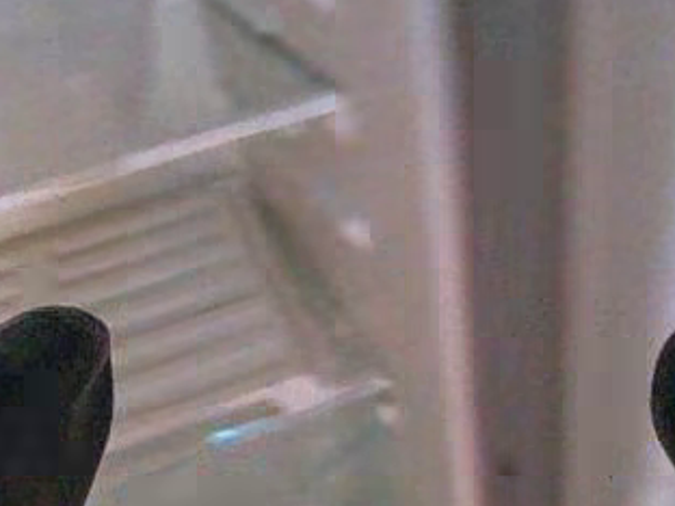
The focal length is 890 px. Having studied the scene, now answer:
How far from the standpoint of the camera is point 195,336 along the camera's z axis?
536 millimetres

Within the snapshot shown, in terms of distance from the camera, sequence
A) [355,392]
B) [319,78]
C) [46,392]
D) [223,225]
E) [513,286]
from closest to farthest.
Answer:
[46,392], [513,286], [319,78], [355,392], [223,225]

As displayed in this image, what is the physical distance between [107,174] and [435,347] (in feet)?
0.550

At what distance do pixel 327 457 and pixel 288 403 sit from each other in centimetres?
6.7

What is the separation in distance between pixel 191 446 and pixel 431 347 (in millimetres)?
164

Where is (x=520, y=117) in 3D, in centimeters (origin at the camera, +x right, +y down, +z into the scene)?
(6.2, -4.5, 30.4)

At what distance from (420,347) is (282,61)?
158 mm

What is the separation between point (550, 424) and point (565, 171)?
0.126 meters

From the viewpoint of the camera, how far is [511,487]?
1.393 feet

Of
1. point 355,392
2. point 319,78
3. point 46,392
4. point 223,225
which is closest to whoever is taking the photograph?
point 46,392

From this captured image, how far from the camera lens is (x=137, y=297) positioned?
0.578m

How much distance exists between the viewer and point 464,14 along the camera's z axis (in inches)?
11.03

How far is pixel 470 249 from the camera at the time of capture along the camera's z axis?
0.354 m

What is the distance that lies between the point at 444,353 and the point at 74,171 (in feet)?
0.597

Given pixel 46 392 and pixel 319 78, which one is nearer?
pixel 46 392

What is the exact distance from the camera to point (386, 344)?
0.491 metres

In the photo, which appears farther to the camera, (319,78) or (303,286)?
(303,286)

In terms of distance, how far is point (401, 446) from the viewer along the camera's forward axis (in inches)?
21.56

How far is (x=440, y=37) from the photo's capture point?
0.296 meters

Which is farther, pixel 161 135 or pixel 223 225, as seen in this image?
pixel 223 225

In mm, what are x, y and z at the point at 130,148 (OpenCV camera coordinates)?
(-90, -45, 387)

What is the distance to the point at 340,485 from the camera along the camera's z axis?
0.567 meters

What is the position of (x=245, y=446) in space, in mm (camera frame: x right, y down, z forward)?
(-55, 115, 518)
